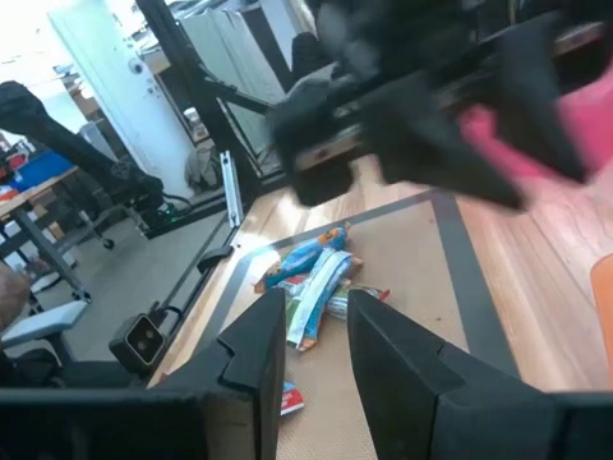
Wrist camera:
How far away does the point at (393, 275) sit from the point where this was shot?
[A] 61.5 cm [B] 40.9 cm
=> [B]
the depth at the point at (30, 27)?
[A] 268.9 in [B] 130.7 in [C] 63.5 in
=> [B]
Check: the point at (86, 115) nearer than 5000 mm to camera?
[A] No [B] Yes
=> [B]
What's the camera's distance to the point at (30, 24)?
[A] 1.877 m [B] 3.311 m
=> [B]
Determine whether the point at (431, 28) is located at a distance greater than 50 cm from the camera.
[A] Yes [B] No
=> [B]
